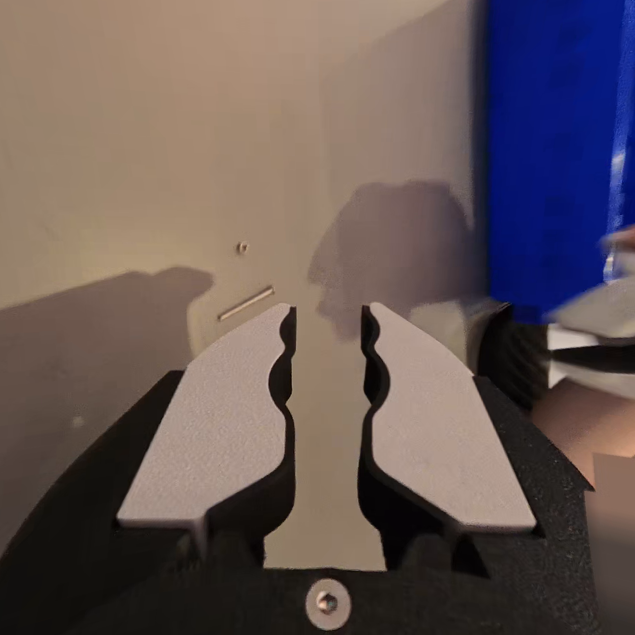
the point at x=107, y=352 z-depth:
0.180 metres
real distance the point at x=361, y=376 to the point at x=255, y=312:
0.101 metres
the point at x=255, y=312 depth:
0.224 metres
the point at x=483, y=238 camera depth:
0.363 metres
